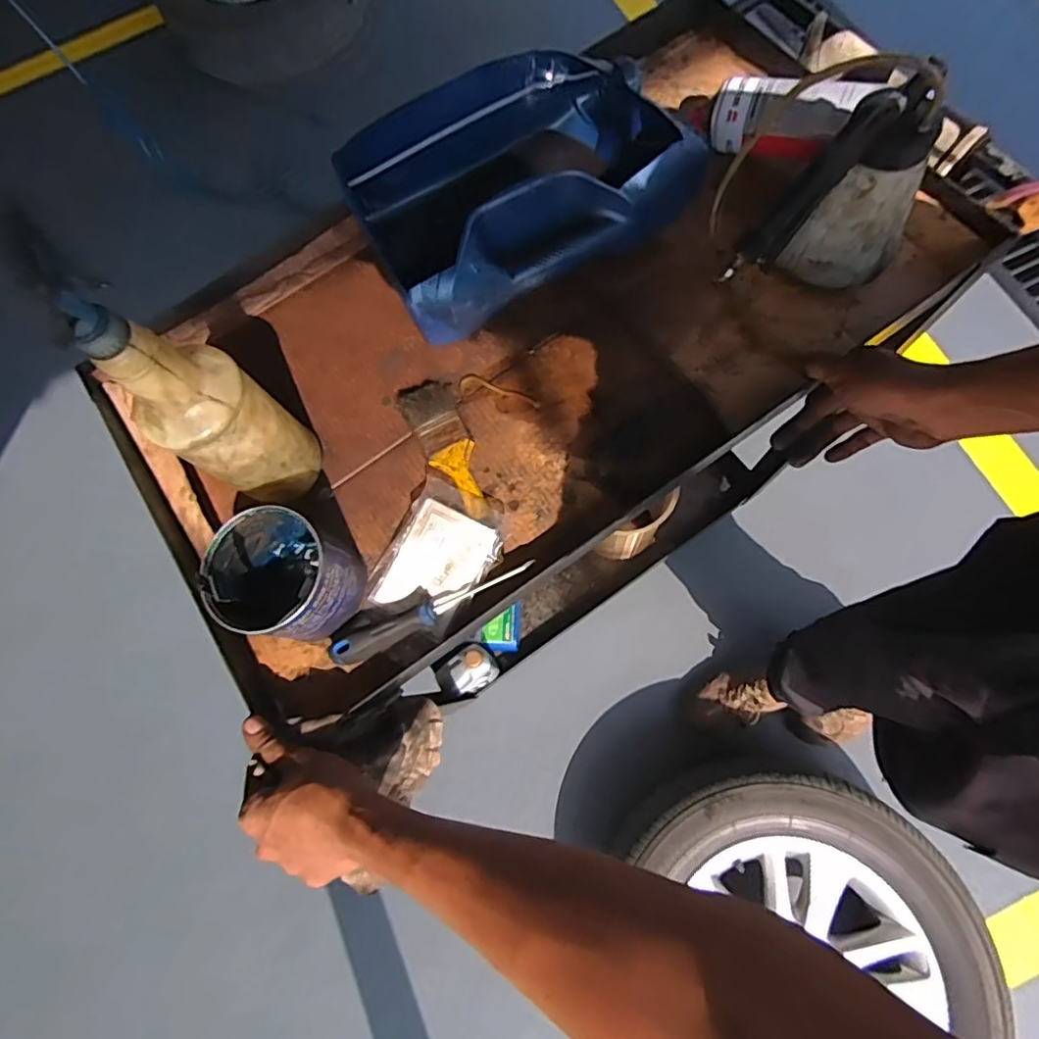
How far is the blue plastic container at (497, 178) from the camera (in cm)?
59.2
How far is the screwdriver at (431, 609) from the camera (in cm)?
51.7
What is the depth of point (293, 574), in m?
0.458
